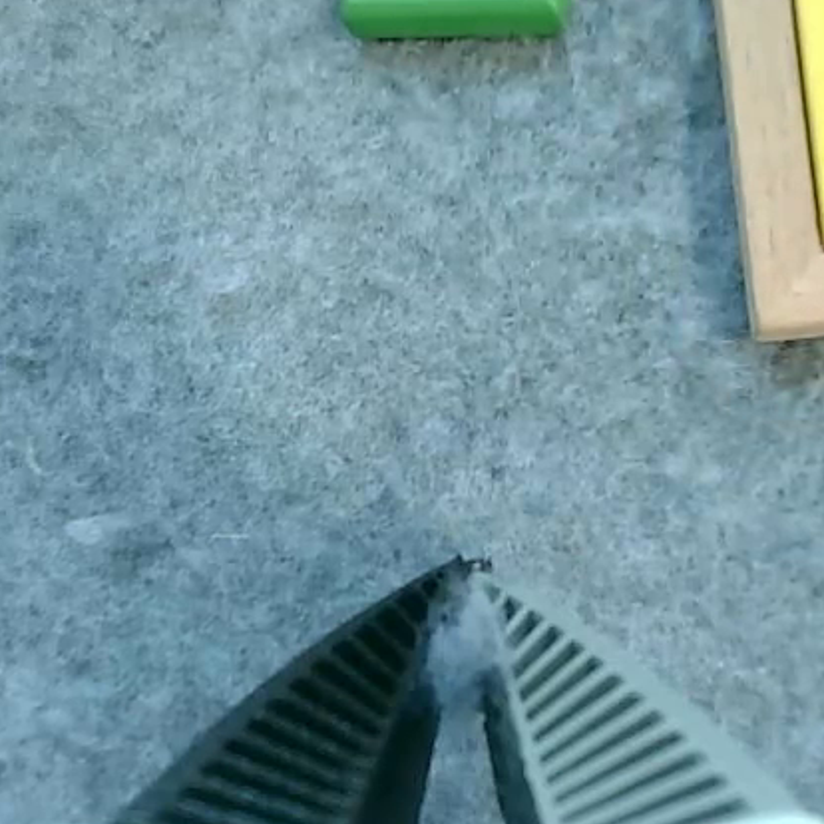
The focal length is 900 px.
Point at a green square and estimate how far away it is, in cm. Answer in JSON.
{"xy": [452, 4], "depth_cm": 13.9}
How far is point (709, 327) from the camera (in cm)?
13.5
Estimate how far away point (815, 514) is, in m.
0.129
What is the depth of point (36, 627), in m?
0.151
